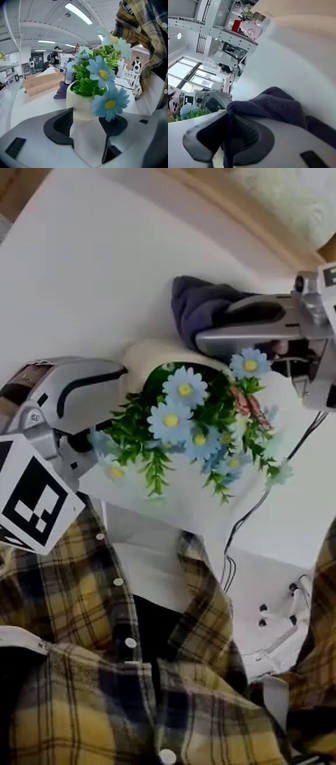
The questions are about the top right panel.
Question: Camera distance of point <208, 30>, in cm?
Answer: Roughly 28.0 cm

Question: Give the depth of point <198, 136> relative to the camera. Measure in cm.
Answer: Roughly 4.8 cm

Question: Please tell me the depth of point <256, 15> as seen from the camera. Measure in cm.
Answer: Roughly 46.3 cm

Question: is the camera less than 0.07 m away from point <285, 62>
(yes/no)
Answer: No

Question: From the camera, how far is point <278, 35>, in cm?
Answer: Roughly 16.1 cm

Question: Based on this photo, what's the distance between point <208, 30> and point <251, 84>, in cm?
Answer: Roughly 37.2 cm

